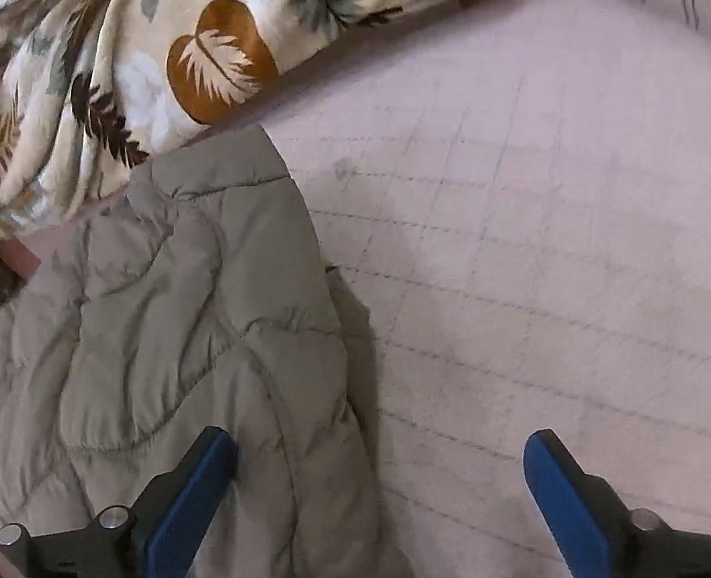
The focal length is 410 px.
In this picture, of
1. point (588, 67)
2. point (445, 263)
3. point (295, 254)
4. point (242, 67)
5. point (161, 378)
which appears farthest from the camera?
point (242, 67)

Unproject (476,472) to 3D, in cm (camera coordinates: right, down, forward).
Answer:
(5.3, 8.0, 16.2)

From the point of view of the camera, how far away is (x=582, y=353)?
0.543 feet

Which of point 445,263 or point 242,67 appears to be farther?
point 242,67

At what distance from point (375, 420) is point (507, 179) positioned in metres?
0.157

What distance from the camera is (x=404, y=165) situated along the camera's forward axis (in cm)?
27.0

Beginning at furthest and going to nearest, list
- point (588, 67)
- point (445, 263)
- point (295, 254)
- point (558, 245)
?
point (588, 67), point (445, 263), point (558, 245), point (295, 254)

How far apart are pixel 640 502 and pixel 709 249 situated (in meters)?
0.132

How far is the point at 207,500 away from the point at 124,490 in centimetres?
5.5

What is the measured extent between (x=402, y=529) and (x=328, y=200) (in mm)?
212

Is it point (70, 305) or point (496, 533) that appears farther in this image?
point (70, 305)

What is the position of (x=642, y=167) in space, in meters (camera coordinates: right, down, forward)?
(0.168, -0.076, 0.194)

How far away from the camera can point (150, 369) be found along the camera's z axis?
0.471ft

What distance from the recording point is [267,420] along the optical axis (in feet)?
0.411

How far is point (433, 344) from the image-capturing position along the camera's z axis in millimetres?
200

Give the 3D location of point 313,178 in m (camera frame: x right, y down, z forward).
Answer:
(-0.032, -0.083, 0.304)

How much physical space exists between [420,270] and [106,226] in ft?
0.598

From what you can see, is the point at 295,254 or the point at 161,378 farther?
the point at 295,254

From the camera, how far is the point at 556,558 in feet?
0.421

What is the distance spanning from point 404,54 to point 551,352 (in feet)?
1.021

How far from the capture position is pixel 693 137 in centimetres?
18.6

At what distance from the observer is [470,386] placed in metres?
0.182

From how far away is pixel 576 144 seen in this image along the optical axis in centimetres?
22.0
